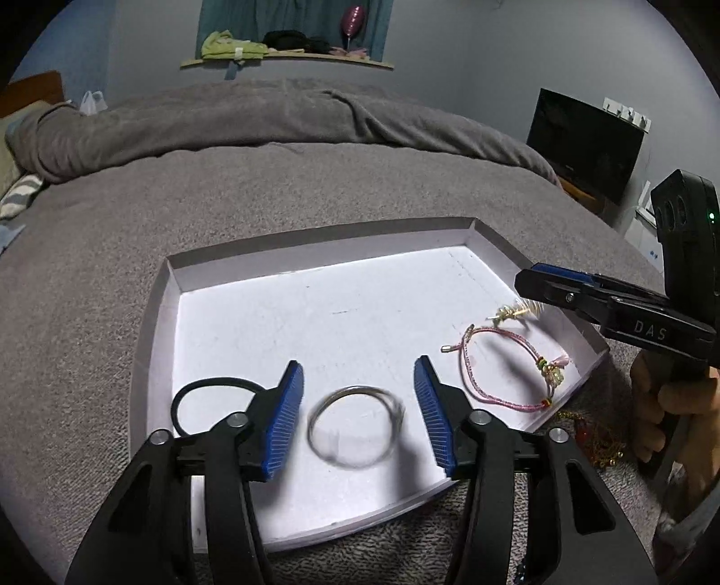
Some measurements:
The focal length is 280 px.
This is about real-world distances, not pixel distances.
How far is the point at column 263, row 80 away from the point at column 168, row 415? Approx. 46.4 inches
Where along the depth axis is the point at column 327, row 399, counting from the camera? Approx. 5.7 inches
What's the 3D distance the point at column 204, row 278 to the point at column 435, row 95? Approx. 101.2 inches
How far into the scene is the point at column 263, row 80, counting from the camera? Approx. 31.3 inches
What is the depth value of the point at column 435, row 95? Approx. 74.7 inches
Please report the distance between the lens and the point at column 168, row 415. Approx. 4.6 inches
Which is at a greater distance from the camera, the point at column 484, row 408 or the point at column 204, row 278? The point at column 204, row 278
